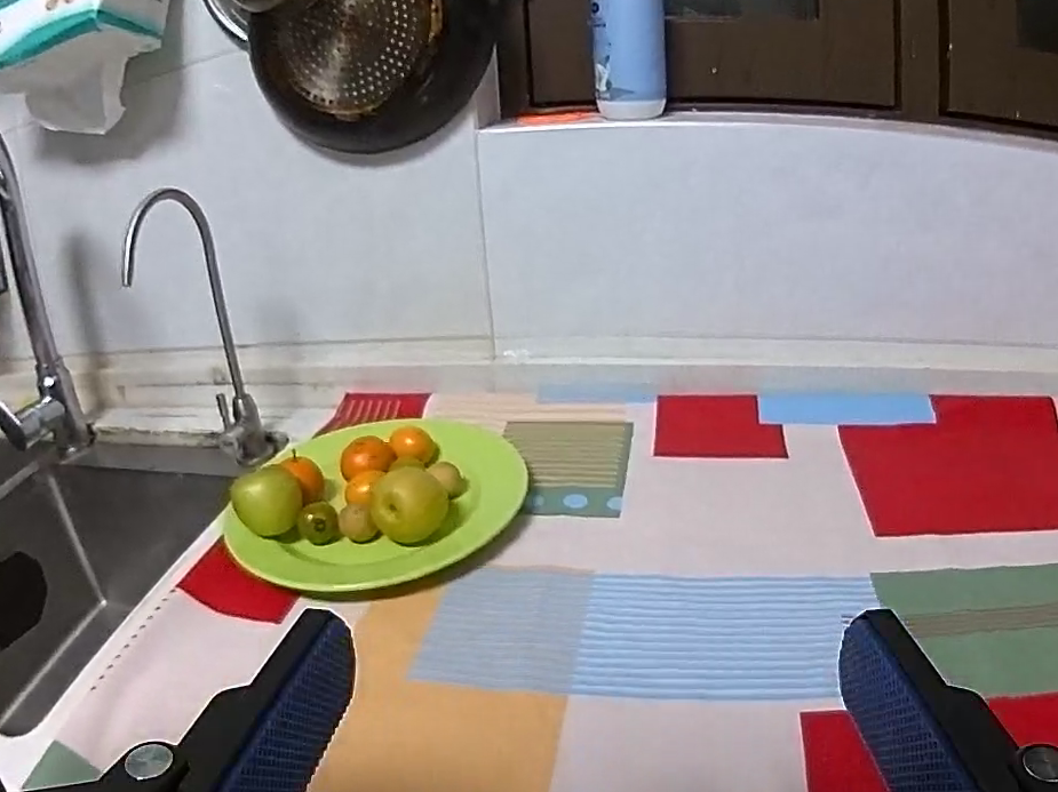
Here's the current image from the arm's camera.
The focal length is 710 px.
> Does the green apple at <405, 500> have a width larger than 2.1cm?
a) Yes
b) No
a
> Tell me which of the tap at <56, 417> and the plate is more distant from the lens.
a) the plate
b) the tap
b
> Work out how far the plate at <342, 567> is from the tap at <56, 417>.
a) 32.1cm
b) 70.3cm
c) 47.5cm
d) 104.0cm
c
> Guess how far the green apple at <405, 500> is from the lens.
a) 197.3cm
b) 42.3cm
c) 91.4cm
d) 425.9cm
b
